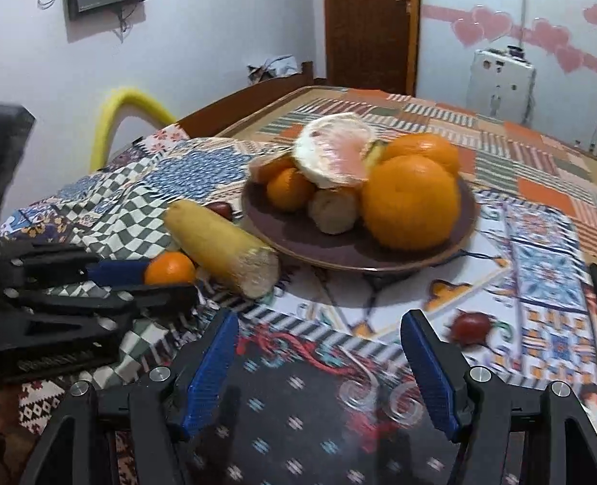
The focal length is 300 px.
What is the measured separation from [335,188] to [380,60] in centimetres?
265.6

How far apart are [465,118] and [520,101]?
0.658 m

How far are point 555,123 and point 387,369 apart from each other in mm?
2193

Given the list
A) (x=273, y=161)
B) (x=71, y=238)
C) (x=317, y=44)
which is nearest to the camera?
(x=273, y=161)

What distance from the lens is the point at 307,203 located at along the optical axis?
22.3cm

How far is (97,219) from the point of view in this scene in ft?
0.925

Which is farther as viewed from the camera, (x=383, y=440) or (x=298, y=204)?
(x=298, y=204)

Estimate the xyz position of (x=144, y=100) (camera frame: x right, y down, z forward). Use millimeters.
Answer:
(-728, -656, 1138)

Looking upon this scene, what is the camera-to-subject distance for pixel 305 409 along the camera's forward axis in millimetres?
128

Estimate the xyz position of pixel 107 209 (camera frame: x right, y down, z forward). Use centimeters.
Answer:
(-22.4, -3.8, 29.6)

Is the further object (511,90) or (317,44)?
(317,44)

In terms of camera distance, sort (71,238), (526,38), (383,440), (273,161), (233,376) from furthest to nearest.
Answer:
(526,38), (71,238), (273,161), (233,376), (383,440)

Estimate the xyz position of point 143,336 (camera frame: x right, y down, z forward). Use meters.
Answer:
(-0.100, 0.060, 0.165)

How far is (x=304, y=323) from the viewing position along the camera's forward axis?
0.169 metres

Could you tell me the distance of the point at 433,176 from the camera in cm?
16.1

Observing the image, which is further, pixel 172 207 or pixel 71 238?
pixel 71 238

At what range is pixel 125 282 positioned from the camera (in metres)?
0.168

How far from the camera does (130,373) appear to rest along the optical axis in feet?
0.475

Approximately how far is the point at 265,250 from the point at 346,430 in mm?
109

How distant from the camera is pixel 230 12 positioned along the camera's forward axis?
138.4 cm

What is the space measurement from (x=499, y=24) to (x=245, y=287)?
212.3cm

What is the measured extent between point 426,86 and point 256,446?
217.1cm

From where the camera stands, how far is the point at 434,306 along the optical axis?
0.170 metres
